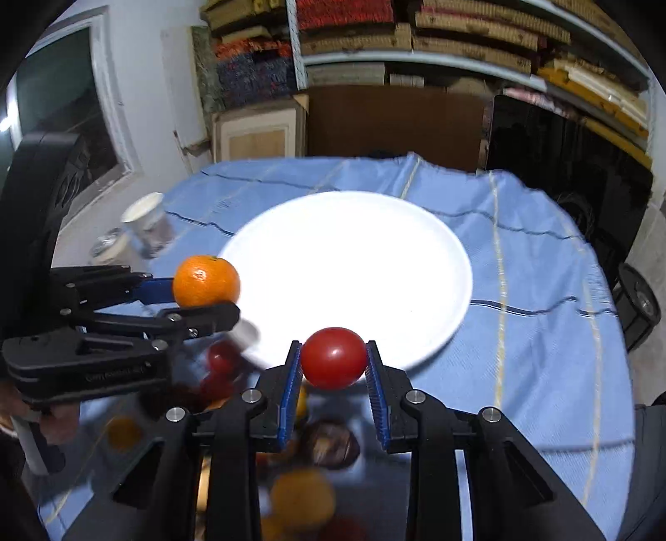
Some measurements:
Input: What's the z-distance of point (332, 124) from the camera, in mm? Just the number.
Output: 1071
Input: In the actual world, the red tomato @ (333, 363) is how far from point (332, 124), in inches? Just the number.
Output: 49.5
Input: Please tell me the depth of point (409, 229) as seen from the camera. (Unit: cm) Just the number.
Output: 29.5
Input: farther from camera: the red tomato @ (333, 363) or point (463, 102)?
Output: point (463, 102)
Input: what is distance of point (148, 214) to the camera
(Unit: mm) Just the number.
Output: 285
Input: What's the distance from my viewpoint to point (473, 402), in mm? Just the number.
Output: 167
